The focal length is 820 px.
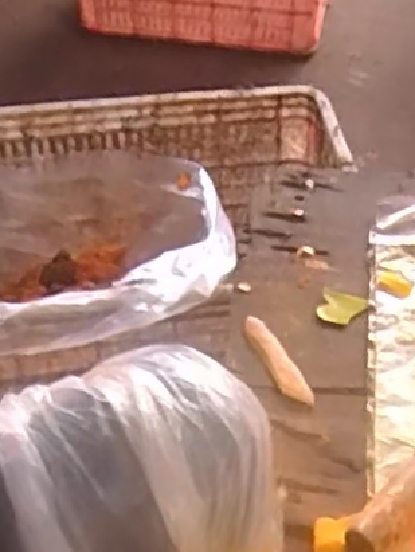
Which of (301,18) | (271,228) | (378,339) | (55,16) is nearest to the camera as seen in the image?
(378,339)

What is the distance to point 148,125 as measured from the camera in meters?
1.065

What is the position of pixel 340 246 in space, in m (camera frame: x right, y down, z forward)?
(0.121, -0.027, 0.744)

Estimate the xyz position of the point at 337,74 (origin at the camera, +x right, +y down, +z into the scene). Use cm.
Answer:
(25.4, -39.4, 157.0)

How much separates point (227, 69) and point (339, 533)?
122.7 centimetres

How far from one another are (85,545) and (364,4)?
5.157ft

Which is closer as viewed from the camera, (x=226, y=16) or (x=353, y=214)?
(x=353, y=214)

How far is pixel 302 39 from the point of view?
5.137 feet

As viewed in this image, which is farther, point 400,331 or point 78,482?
point 400,331

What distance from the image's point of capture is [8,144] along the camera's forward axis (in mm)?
1078

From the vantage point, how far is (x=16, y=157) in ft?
3.594

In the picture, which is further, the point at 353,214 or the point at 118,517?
the point at 353,214

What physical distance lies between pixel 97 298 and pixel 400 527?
386 millimetres

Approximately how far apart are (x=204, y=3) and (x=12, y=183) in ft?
2.116

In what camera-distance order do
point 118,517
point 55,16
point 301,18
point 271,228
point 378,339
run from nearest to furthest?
point 118,517 < point 378,339 < point 271,228 < point 301,18 < point 55,16

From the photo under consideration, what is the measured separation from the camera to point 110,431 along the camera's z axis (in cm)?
48.3

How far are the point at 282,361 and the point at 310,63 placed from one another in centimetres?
105.2

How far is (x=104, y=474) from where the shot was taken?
471mm

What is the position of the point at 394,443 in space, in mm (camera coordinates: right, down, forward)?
(136, 121, 610)

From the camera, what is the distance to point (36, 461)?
1.563 feet

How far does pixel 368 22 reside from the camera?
1768mm

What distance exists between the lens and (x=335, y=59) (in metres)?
1.584

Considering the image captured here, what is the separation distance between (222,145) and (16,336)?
409 mm
